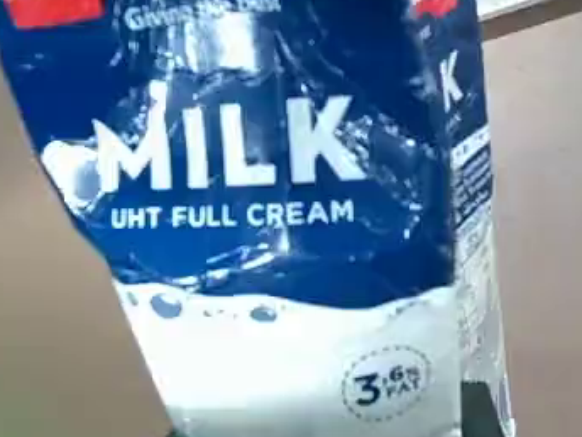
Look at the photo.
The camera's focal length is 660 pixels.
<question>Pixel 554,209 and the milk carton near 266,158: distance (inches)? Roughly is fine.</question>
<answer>12 in</answer>
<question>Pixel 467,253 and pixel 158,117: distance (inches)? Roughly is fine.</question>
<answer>3 in</answer>
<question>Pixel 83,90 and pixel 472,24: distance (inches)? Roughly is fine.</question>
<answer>3 in</answer>
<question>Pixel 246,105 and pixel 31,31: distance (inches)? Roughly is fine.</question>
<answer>1 in</answer>
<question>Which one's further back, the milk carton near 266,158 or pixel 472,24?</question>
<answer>pixel 472,24</answer>
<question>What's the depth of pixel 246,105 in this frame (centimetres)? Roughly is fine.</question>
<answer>8 cm</answer>
